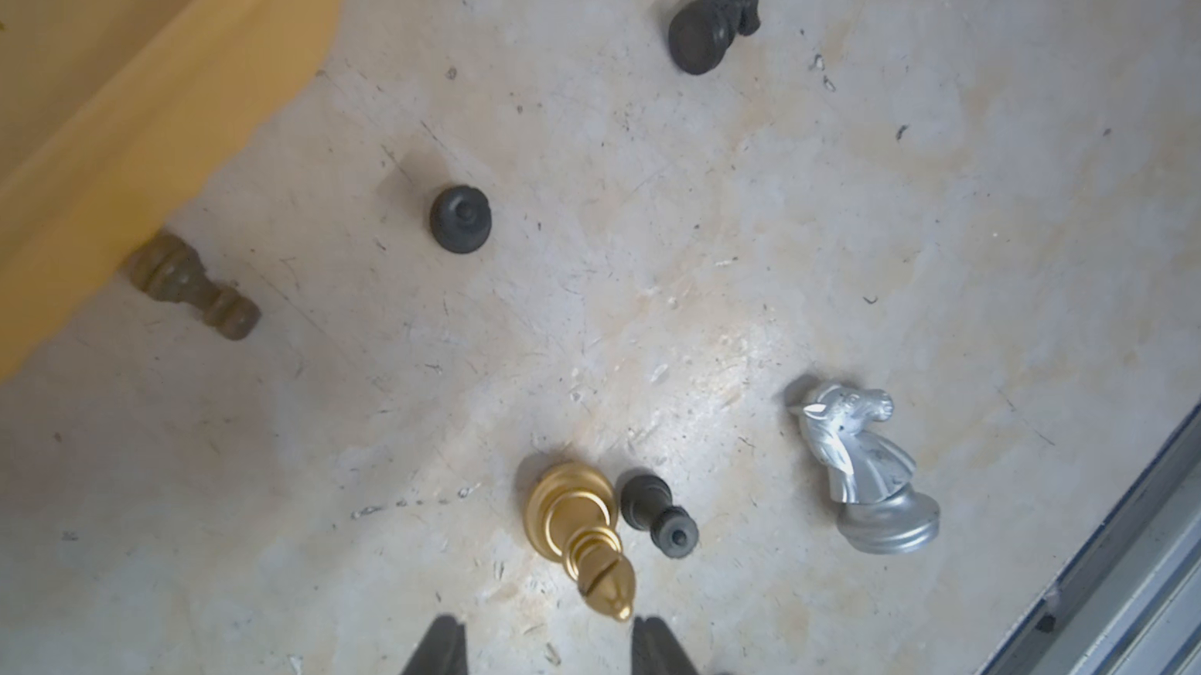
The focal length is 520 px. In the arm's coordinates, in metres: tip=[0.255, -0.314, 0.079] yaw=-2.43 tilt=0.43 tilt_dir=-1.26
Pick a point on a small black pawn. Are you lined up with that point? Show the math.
Small black pawn: at (458, 212)
Where the gripper would land: (493, 493)
Gap right in the picture ≈ -0.011 m
Gap up in the picture ≈ 0.078 m
Picture right, in the arm's axes = (cos(yaw), sin(yaw)) = (cos(-2.43), sin(-2.43)) = (-0.757, -0.653)
Picture up, in the arm's axes = (-sin(yaw), cos(yaw)) = (0.653, -0.757)
Move = gap right × picture right + gap up × picture up = -0.011 × (-0.757, -0.653) + 0.078 × (0.653, -0.757) = (0.059, -0.052) m
Goal = tip + move = (0.255, -0.314) + (0.059, -0.052) = (0.314, -0.366) m
Length of the move = √(0.059² + (-0.052)²) = 0.079 m
Lined up (within 0.02 m)? 0.079 ≥ 0.02, so no
